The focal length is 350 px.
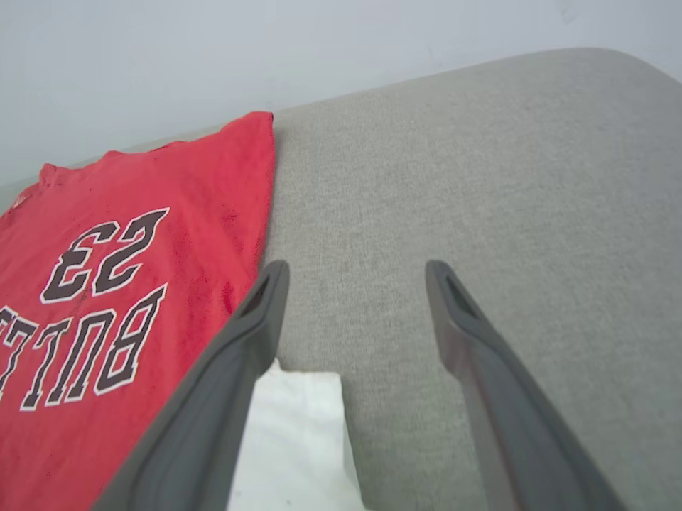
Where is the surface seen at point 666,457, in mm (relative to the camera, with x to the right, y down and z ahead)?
(132, 82, 129)

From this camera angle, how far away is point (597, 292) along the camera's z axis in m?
0.178

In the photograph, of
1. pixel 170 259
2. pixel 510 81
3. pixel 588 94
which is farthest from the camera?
pixel 510 81

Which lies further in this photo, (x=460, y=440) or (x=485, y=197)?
(x=485, y=197)

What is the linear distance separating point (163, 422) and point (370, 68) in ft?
1.897

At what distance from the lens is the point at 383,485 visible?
0.153 meters

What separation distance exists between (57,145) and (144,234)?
1.682 ft

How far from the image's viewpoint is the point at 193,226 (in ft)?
0.927

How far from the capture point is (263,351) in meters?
0.085

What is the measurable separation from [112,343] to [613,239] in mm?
315

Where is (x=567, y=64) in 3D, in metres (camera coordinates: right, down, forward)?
(0.234, -0.198, 0.342)

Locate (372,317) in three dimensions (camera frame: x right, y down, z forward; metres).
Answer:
(0.018, 0.035, 0.198)

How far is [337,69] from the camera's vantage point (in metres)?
0.537

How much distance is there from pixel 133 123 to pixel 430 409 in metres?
0.658

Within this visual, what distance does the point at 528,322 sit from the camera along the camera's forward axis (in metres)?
0.177

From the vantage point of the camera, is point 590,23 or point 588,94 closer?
point 588,94

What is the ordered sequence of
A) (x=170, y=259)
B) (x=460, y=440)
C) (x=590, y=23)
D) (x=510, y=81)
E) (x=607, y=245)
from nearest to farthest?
1. (x=460, y=440)
2. (x=607, y=245)
3. (x=170, y=259)
4. (x=510, y=81)
5. (x=590, y=23)

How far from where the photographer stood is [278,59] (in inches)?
20.68

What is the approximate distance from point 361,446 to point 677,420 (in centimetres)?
13.7

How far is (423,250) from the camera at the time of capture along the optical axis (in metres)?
0.217

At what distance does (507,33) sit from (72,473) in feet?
2.206

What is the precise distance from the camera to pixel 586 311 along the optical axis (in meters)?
0.174
